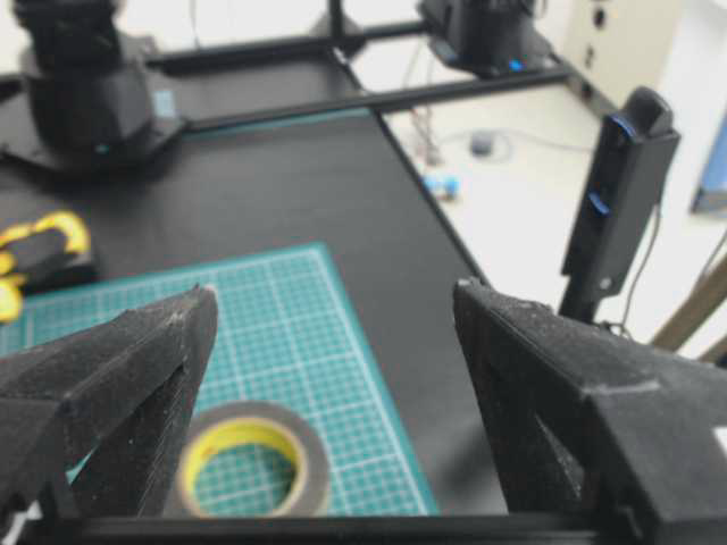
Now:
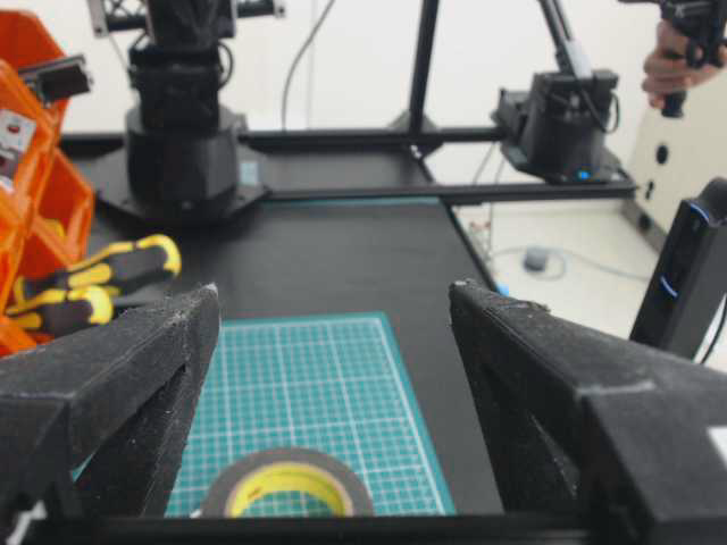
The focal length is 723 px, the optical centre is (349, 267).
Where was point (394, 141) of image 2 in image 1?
[317, 48]
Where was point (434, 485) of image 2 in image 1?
[386, 418]
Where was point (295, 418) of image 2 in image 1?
[242, 367]
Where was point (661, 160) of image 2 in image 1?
[599, 25]
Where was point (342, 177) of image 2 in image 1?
[266, 95]
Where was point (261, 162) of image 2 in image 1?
[176, 90]
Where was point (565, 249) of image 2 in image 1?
[509, 129]
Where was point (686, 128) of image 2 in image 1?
out of view
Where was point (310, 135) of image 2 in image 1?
[228, 51]
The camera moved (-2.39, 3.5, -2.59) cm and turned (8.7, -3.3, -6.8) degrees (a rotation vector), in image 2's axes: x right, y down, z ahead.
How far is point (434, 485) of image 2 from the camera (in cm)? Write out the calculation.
In image 1: (386, 418)
Lens distortion: small
With the camera's turn undone = (386, 418) rotated by (-8.7, 3.3, 6.8) degrees = (405, 544)
Disparity in y = 544 - 485 = 59 px
Pixels from centre = 544 - 267 = 277 px
Depth = (focal length · move down - pixels from centre · move ahead) / disparity = (723 · 3.5 - 277 · (-2.59)) / 59 = (2530.5 - (-717.43)) / 59 = 3247.93 / 59 = 55.0 cm
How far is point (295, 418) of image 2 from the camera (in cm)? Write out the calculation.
In image 1: (242, 367)
Lens distortion: small
With the camera's turn undone = (242, 367) rotated by (-8.7, 3.3, 6.8) degrees = (264, 469)
Disparity in y = 469 - 418 = 51 px
Pixels from centre = 469 - 267 = 202 px
Depth = (focal length · move down - pixels from centre · move ahead) / disparity = (723 · 3.5 - 202 · (-2.59)) / 51 = (2530.5 - (-523.18)) / 51 = 3053.68 / 51 = 59.9 cm
